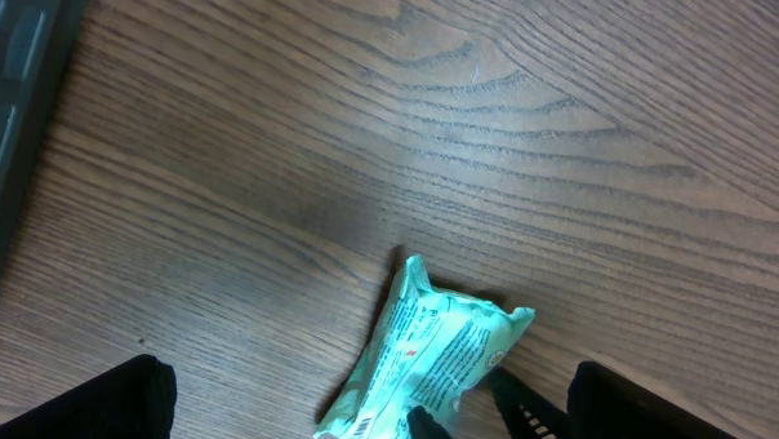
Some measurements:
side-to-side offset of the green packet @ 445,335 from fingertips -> 40mm to the right.
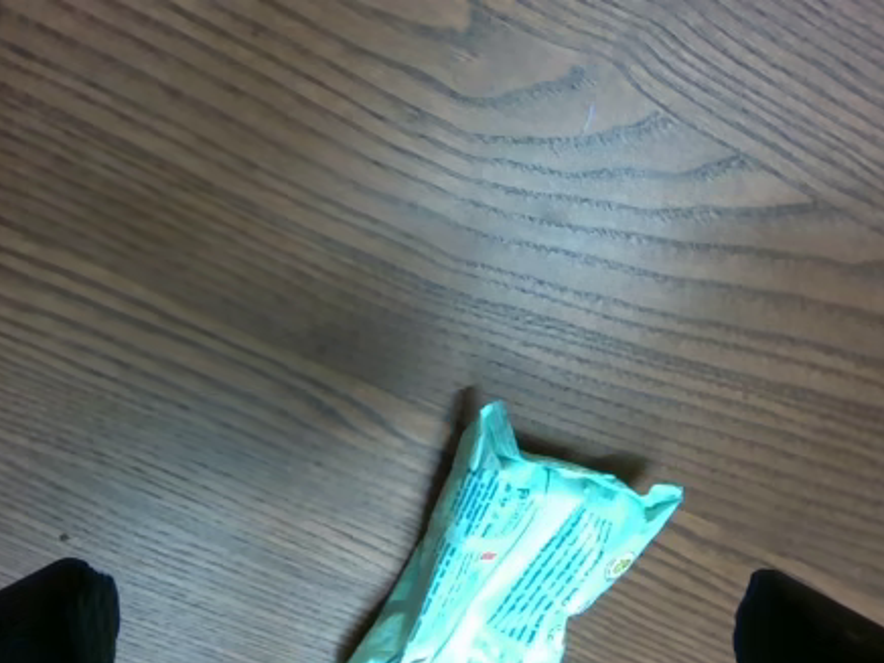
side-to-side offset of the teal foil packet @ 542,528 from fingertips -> 40mm to the right.
